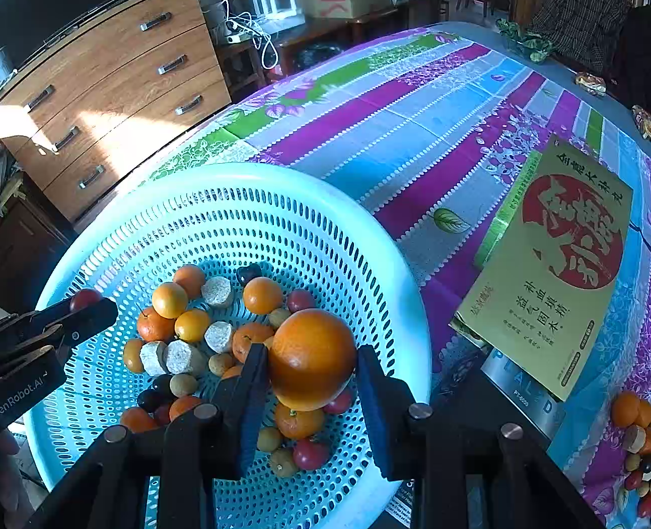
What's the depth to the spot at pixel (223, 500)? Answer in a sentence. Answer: I'd say 0.203 meters.
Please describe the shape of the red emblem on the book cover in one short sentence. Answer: The red emblem is round.
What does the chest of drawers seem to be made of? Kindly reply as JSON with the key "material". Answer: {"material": "wood"}
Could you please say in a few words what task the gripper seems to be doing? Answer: Picking up an orange fruit
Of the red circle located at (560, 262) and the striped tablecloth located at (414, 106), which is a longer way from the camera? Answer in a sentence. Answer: The striped tablecloth is further away.
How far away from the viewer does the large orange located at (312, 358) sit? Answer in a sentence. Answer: It's 0.103 meters away.
